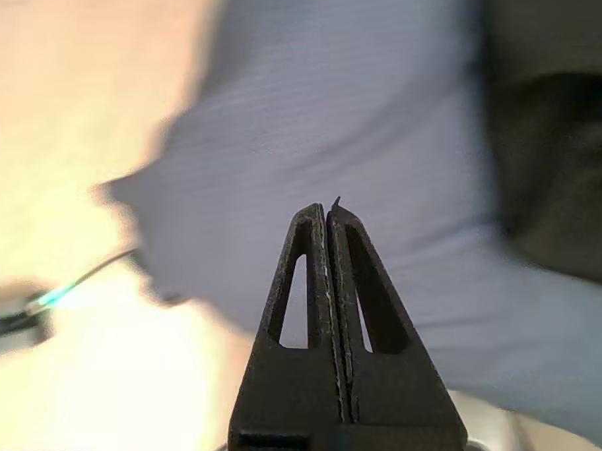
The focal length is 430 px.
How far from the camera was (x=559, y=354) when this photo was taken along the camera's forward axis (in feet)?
1.246

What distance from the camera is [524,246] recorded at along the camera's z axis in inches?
13.04

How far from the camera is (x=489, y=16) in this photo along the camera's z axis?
33.3cm

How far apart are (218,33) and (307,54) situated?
0.256 feet

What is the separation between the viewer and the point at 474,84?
356mm

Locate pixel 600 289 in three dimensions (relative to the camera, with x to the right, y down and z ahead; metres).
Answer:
(0.255, 0.054, 0.370)

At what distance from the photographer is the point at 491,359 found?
0.378m

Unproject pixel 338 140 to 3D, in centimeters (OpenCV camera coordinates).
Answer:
(2.9, -6.7, 34.3)

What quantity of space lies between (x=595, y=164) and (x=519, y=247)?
0.083m

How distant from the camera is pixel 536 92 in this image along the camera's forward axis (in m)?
0.336

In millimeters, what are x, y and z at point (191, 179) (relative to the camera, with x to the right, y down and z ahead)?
(-89, -37, 347)

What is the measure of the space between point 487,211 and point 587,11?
0.160m

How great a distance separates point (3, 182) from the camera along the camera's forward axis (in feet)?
2.086

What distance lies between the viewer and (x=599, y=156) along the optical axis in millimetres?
328

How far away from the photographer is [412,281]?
35.2cm

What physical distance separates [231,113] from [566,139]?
0.844 ft

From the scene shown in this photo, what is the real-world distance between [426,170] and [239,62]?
6.81 inches

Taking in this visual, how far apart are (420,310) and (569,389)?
0.166 meters
